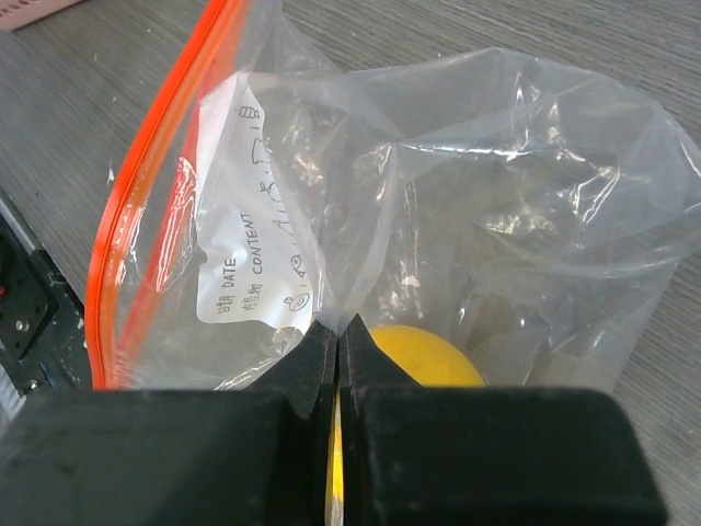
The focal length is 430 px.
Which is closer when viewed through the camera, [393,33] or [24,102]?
[393,33]

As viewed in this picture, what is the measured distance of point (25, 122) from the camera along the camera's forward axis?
0.433 metres

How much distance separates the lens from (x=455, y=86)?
0.239m

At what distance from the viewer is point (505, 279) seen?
0.216 metres

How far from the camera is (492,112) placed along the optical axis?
229mm

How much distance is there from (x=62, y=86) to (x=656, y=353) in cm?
51.2

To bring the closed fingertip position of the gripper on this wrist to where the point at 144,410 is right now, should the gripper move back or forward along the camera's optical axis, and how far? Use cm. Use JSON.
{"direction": "back", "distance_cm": 11.6}

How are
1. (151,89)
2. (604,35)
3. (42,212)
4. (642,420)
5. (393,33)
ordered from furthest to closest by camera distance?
(42,212) → (151,89) → (393,33) → (604,35) → (642,420)

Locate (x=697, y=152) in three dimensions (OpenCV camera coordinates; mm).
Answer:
(155, -51, 187)

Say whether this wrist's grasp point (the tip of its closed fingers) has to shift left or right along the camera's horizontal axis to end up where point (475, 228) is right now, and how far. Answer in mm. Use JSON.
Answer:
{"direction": "right", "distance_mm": 70}

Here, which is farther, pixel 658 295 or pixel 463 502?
pixel 658 295

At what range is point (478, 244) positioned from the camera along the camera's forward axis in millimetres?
223

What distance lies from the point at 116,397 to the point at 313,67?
0.923ft

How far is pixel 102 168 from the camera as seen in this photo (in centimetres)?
37.0

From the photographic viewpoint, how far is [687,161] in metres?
0.188

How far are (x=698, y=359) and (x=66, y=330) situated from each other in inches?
16.94

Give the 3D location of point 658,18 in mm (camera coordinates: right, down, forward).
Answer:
(147, -117, 200)

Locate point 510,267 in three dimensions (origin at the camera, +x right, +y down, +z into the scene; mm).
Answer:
(83, 0, 215)

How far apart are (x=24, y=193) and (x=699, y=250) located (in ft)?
1.735

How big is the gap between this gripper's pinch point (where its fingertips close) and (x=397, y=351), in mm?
46

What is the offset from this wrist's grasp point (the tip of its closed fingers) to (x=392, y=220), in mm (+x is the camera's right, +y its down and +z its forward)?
(29, -44, 89)

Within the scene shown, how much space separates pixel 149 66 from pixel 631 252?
14.70 inches

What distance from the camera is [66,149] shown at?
0.396 m

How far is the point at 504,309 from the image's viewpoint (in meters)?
0.215

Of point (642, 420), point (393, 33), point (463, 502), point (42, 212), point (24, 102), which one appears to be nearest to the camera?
point (463, 502)

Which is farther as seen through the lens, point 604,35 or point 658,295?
point 604,35

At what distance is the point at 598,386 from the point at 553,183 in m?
0.098
